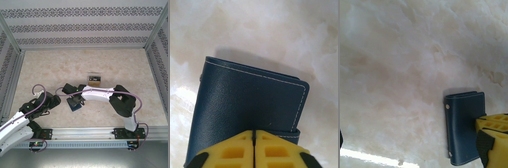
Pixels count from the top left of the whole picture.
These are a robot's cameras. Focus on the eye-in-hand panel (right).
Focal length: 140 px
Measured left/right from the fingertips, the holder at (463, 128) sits 3.2 inches to the right.
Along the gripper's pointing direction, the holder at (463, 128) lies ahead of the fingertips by 3.5 inches.
